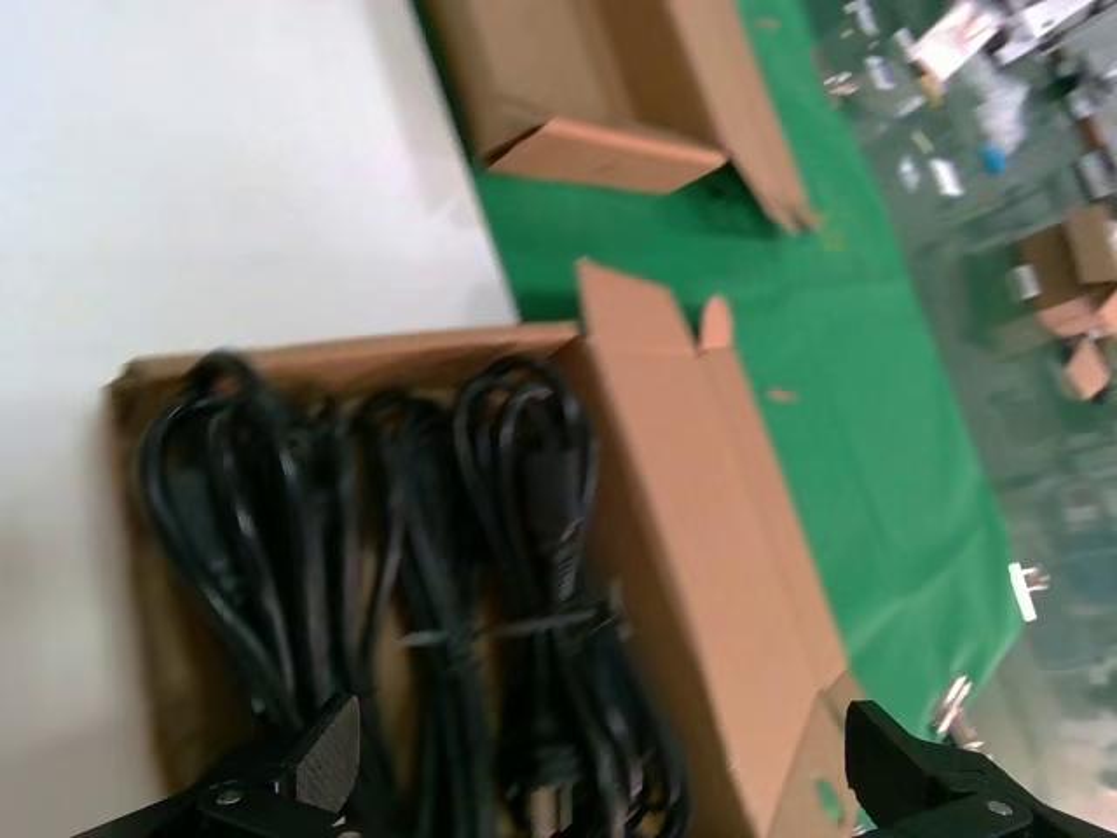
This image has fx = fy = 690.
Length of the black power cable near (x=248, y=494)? Approximately 0.111 m
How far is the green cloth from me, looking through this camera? Approximately 0.585 m
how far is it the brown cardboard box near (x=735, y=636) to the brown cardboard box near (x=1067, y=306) Approximately 3.947 m
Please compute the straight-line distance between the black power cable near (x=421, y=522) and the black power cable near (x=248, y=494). Approximately 0.064 m
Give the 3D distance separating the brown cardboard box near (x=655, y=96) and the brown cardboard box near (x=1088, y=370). Approximately 4.153 m
